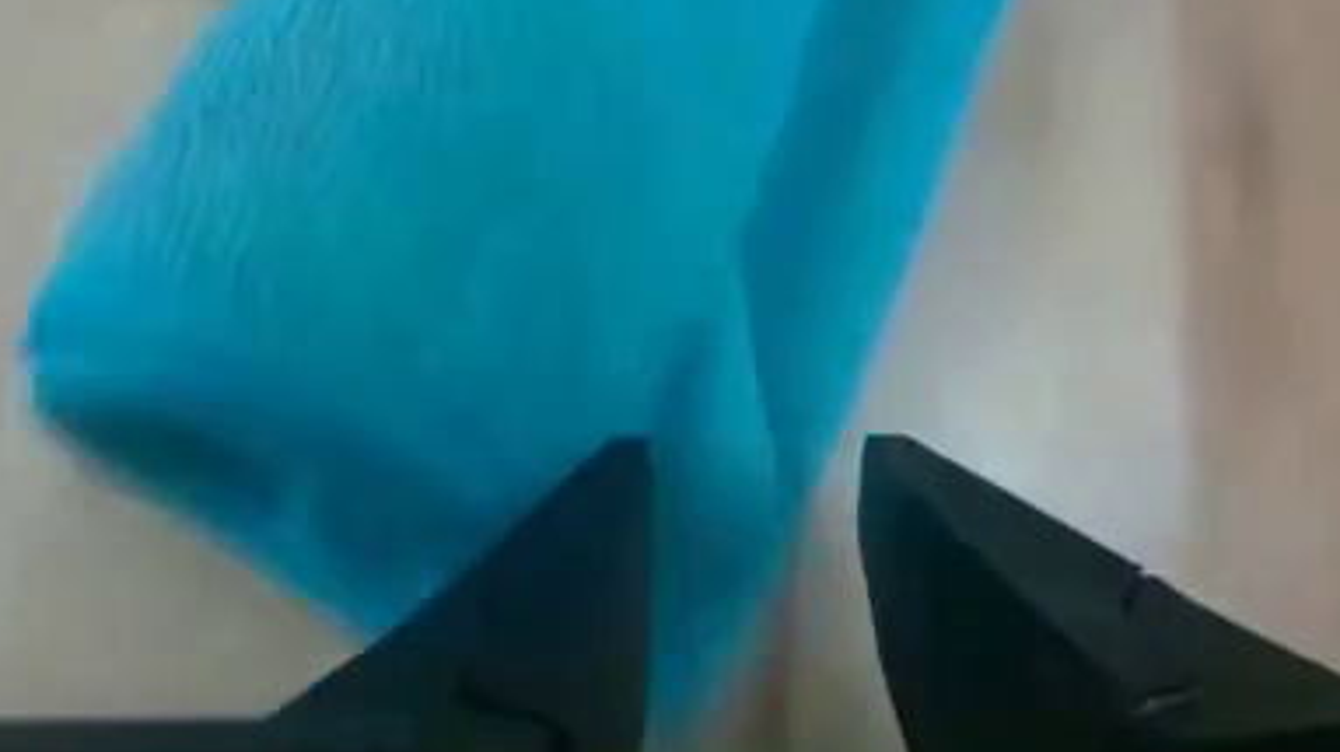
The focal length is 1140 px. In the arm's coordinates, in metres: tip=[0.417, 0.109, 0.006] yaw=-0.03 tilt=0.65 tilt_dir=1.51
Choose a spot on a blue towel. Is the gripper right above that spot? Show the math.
Blue towel: pixel (498, 222)
Going straight down, the gripper lands at: (748, 483)
Offset right in the picture: about -0.026 m
Offset up in the picture: about 0.026 m
Picture right, in the arm's axes = (cos(yaw), sin(yaw)) = (cos(-0.03), sin(-0.03)) = (1.000, -0.030)
Picture up, in the arm's axes = (-sin(yaw), cos(yaw)) = (0.030, 1.000)
Move = offset right * picture right + offset up * picture up = -0.026 * (1.000, -0.030) + 0.026 * (0.030, 1.000) = (-0.025, 0.027) m
Target = tip + move = (0.417, 0.109) + (-0.025, 0.027) = (0.392, 0.136) m
Length of the move = sqrt((-0.025)^2 + 0.027^2) = 0.037 m
Lined up (within 0.02 m)? 0.037 >= 0.02, so no
